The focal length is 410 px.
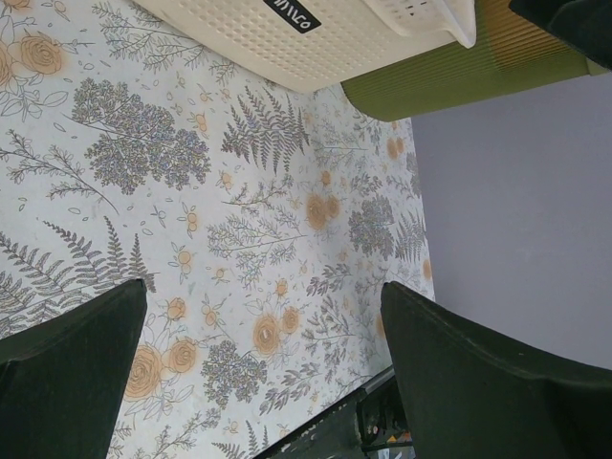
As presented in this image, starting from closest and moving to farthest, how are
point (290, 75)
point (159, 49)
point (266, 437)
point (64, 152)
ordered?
point (64, 152)
point (159, 49)
point (266, 437)
point (290, 75)

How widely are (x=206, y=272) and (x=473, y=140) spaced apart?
2.134 feet

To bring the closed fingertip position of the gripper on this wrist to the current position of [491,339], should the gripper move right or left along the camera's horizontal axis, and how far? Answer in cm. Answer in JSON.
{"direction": "right", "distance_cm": 5.6}

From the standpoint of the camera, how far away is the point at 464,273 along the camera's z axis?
84.8cm

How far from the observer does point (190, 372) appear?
1.105 ft

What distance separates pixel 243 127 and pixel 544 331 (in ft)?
2.221

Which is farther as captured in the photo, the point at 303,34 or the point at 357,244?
the point at 357,244

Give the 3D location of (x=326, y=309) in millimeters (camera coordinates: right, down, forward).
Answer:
(24, 99, 511)

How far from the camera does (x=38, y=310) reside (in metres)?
0.248

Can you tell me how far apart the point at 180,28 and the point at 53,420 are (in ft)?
1.176

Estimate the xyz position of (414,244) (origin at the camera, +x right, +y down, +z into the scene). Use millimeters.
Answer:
(194, 27, 762)

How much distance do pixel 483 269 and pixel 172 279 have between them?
0.673m

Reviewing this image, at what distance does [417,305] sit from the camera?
0.118 meters

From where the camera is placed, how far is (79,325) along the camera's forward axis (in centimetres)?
9.3

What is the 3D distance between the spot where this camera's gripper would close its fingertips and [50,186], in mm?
201

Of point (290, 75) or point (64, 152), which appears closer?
point (64, 152)

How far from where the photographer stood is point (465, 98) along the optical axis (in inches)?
23.28

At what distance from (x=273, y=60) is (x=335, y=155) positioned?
187 millimetres

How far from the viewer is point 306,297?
480mm

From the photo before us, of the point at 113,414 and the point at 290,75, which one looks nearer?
the point at 113,414

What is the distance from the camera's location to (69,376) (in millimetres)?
88

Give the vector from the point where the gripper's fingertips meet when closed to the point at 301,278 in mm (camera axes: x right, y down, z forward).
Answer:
(10, 37, 330)

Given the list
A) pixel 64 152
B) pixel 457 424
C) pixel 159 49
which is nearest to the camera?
pixel 457 424

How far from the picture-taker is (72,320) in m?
0.096

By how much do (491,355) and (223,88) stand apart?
0.387 meters

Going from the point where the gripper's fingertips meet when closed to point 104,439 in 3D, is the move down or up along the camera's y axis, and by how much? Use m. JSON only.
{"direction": "down", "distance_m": 0.038}

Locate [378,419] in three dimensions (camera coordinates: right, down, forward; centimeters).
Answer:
(9.6, 25.4, 55.5)
